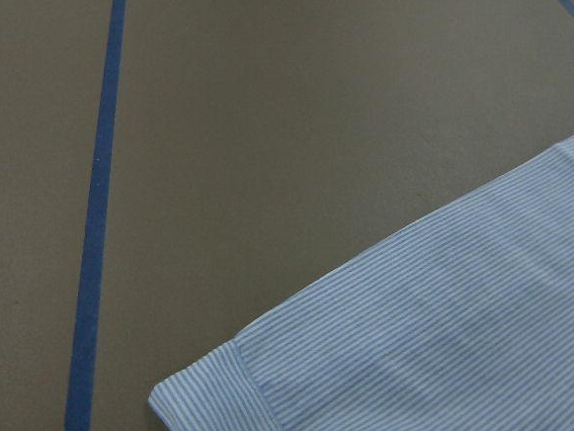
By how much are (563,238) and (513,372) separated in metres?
0.093

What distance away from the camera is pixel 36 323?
206mm

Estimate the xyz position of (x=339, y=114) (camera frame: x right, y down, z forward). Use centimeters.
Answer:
(3.5, -6.7, 30.6)

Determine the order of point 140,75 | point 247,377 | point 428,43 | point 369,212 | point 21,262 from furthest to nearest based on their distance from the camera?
point 428,43 → point 140,75 → point 369,212 → point 21,262 → point 247,377

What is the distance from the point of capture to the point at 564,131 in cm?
31.5

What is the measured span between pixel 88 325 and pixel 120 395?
3.6 centimetres

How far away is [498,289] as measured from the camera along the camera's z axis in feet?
0.772

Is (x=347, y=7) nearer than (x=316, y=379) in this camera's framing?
No

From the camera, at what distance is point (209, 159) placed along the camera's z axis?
27.3cm

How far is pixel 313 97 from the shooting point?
0.314 m

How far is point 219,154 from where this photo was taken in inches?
10.84

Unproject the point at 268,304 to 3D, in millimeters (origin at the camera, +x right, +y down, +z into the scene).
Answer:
(-9, 43, 221)

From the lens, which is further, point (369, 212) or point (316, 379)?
point (369, 212)

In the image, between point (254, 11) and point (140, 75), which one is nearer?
point (140, 75)

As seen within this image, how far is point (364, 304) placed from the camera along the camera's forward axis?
225mm

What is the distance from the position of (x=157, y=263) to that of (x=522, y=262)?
192 mm

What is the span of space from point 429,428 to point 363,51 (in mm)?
266

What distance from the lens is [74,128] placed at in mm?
279

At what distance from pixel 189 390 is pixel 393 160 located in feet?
0.585

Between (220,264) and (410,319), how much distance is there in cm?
9.7

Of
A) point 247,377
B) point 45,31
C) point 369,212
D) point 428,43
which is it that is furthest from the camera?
point 428,43

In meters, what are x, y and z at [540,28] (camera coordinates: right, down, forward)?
(0.219, -0.161, 0.395)

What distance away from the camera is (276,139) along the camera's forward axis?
0.287 m
